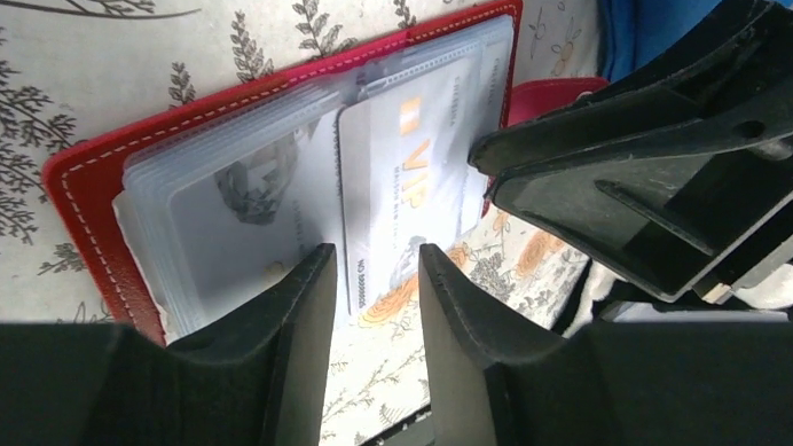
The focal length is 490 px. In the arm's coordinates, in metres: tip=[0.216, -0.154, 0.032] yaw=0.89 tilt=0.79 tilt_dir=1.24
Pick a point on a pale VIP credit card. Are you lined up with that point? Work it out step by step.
Pale VIP credit card: at (405, 146)
Spot straight below the gripper: (353, 229)
Gap right in the image ≈ 0.022 m
Gap up in the image ≈ 0.022 m
Image right, in the arm's axes = (cos(yaw), sin(yaw)) = (cos(0.89), sin(0.89)) = (0.629, 0.777)
Image up, in the arm's axes = (-sin(yaw), cos(yaw)) = (-0.777, 0.629)
Move = gap right × image right + gap up × image up = 0.022 × (0.629, 0.777) + 0.022 × (-0.777, 0.629) = (-0.003, 0.031) m
Goal = tip + move = (0.216, -0.154) + (-0.003, 0.031) = (0.213, -0.123) m
Length of the move = √((-0.003)² + 0.031²) = 0.031 m
Lined up (within 0.02 m)? 0.031 ≥ 0.02, so no
